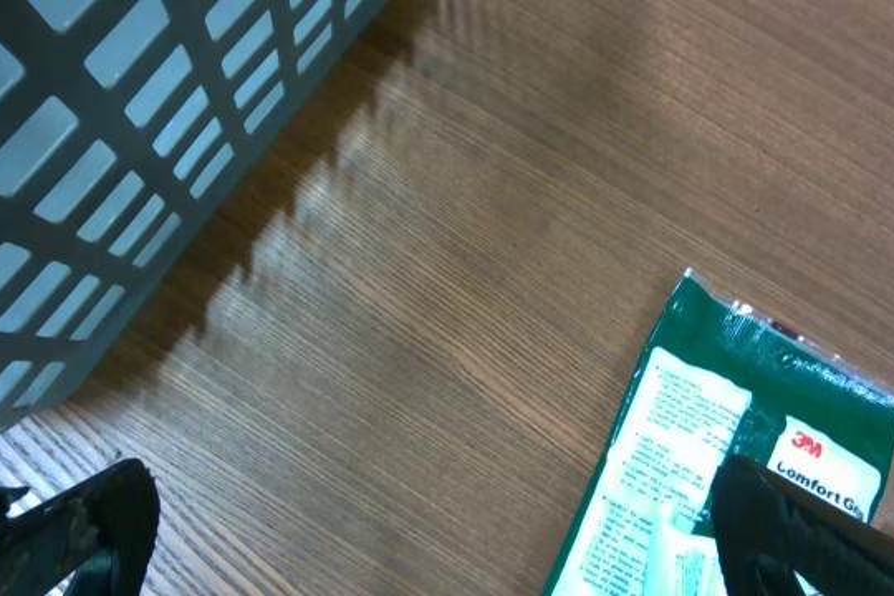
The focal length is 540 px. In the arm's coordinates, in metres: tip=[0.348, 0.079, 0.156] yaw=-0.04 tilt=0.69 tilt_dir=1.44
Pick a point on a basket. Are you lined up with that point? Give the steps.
Basket: at (57, 182)
Going straight down, the gripper lands at: (411, 447)
Error right in the image ≈ -0.103 m
Error up in the image ≈ 0.076 m
Image right, in the arm's axes = (cos(yaw), sin(yaw)) = (cos(-0.04), sin(-0.04)) = (0.999, -0.040)
Image up, in the arm's axes = (-sin(yaw), cos(yaw)) = (0.040, 0.999)
Move = error right × image right + error up × image up = -0.103 × (0.999, -0.040) + 0.076 × (0.040, 0.999) = (-0.100, 0.080) m
Goal = tip + move = (0.348, 0.079) + (-0.100, 0.080) = (0.248, 0.159) m
Distance to move = √((-0.100)² + 0.080²) = 0.128 m
Lined up (within 0.02 m)? 0.128 ≥ 0.02, so no
